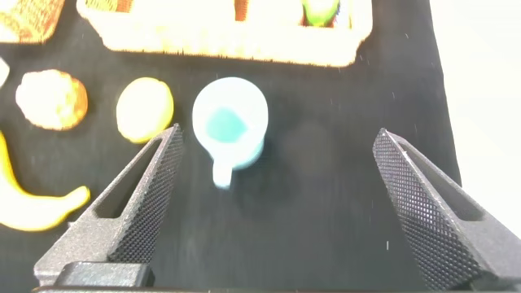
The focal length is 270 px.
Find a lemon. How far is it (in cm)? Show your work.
Pixel: (144, 109)
Edges: (116, 110), (173, 110)
Span in pixels = 173 - 116 = 57 px
True span ≈ 7.0 cm
Distance = focal length * true span / span in pixels = 270 * 7.0 / 57 = 33.2 cm
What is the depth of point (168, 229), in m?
0.332
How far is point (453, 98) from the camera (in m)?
0.390
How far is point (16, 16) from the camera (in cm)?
36.6
